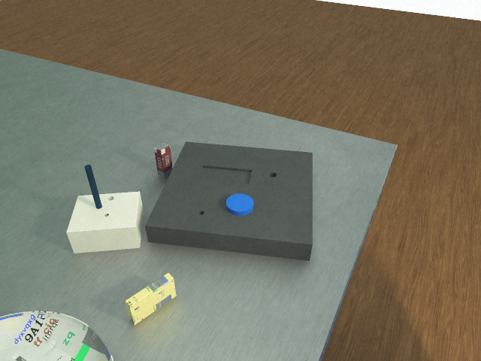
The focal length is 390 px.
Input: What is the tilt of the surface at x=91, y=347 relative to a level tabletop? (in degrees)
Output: 33
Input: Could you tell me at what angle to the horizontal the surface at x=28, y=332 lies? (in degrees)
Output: 29
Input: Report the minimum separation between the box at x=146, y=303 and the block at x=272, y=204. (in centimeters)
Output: 7.2
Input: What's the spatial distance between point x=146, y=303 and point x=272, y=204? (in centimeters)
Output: 21.4
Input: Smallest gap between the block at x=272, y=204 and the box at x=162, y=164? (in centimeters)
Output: 1.1
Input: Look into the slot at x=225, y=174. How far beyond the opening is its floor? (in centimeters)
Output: 0.4
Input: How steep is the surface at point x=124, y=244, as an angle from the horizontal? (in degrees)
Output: 90
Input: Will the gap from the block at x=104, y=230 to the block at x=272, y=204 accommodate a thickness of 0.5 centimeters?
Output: Yes
